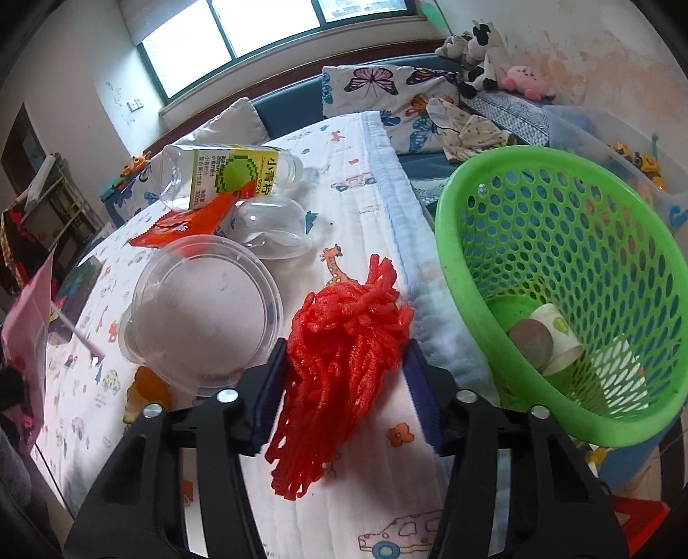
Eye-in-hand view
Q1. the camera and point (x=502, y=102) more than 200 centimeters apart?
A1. no

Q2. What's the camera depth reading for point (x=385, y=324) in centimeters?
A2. 10.8 centimeters

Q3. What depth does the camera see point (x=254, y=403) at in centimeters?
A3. 7.4 centimeters

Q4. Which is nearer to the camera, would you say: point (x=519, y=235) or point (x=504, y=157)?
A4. point (x=504, y=157)

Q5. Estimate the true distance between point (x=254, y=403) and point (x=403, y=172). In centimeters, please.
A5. 24.7 centimeters

